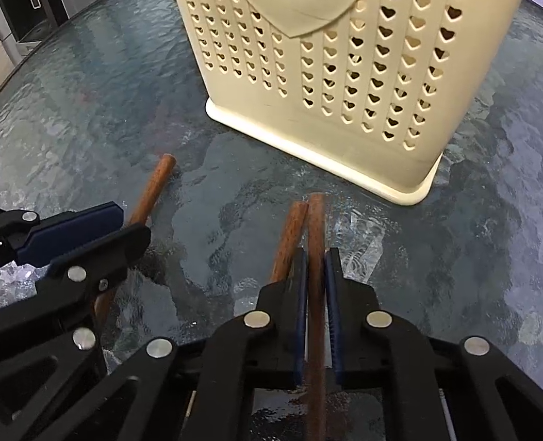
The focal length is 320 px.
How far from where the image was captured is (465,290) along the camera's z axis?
12.1cm

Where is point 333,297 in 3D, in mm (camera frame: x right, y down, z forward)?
(18, 23, 92)

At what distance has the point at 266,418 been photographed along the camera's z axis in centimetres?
10.9

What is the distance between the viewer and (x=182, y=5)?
113 millimetres

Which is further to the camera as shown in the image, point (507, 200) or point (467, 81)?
point (507, 200)

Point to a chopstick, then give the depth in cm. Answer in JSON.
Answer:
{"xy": [315, 219], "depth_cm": 13.4}

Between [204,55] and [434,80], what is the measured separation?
108 mm

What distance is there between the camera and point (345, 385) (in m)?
0.07

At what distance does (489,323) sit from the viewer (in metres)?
0.11

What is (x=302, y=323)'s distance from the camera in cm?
8.3

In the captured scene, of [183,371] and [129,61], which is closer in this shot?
[183,371]

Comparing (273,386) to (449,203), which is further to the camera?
(449,203)

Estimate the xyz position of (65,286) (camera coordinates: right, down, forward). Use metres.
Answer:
(-0.067, 0.024, 0.086)

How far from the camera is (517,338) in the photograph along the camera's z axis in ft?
0.35

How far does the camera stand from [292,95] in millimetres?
126

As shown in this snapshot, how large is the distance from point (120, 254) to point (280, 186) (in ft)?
0.27

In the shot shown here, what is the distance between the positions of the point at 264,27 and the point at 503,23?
8.1cm

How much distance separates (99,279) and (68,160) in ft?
0.40
